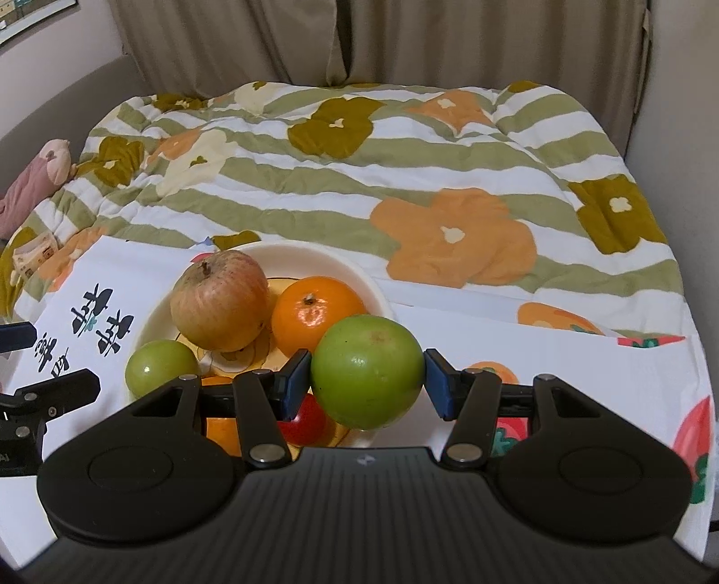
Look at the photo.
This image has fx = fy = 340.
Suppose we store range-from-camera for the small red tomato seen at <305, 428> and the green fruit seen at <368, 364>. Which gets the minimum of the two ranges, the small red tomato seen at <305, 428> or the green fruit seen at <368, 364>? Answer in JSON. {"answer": "the green fruit"}
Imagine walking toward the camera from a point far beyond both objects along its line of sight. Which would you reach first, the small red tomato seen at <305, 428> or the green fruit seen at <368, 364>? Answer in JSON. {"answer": "the small red tomato"}
